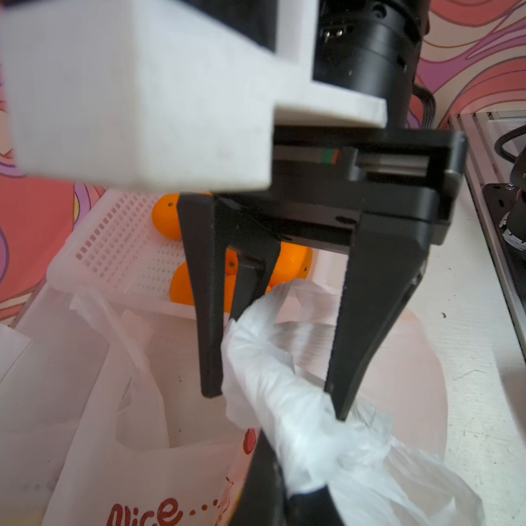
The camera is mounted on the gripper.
Prompt: what's the in-plane offset to the thin translucent white plastic bag at (299, 421) from the tool tip's line
Response: 0.5 cm to the right, then 1.1 cm up

Prompt: how much left or right till im lined up with the white basket at (117, 255)
A: 25.0 cm to the right B: 25.0 cm to the left
Response: B

Prompt: The white basket at (117, 255) — how far ahead of the fingertips along the approach axis?
A: 51.9 cm B: 35.0 cm C: 23.6 cm
Response: B

